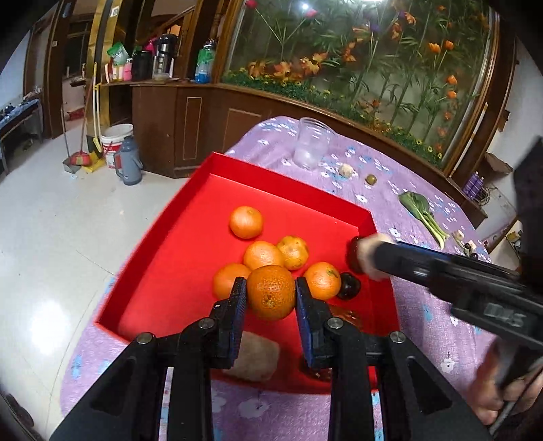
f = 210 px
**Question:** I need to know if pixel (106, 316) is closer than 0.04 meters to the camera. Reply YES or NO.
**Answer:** NO.

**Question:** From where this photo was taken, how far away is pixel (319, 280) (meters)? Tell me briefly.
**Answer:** That's 0.174 meters.

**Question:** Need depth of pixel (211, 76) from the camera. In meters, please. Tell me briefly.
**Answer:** 1.058 meters, roughly.

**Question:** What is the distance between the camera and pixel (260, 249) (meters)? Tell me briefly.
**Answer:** Its depth is about 0.170 meters.

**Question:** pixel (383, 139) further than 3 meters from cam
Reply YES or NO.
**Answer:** NO.

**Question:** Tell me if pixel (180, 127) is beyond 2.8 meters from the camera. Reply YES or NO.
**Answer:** NO.

